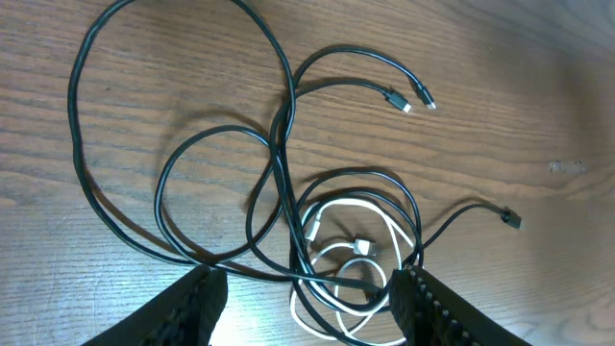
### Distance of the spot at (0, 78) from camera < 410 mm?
yes

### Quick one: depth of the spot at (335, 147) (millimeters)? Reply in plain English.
Maybe 285 mm.

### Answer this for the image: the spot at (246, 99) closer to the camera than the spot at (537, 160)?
yes

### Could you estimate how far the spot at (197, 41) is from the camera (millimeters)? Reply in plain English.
232 mm, roughly.

